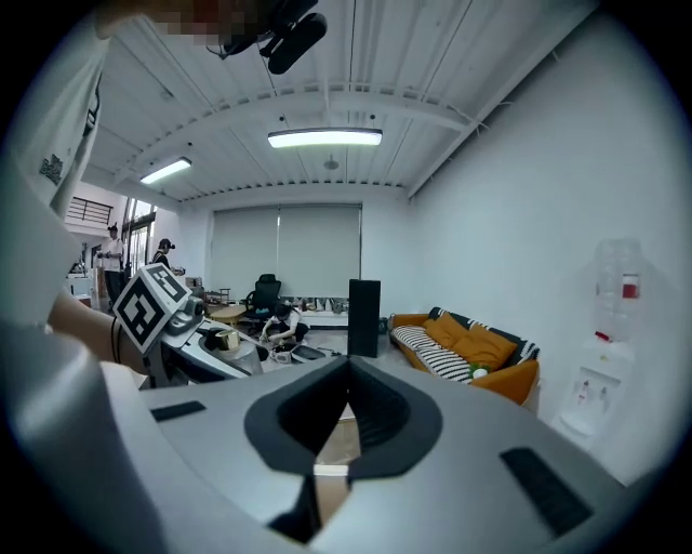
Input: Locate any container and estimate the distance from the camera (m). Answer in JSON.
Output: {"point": [224, 340], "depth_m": 0.16}
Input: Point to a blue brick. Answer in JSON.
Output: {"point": null}
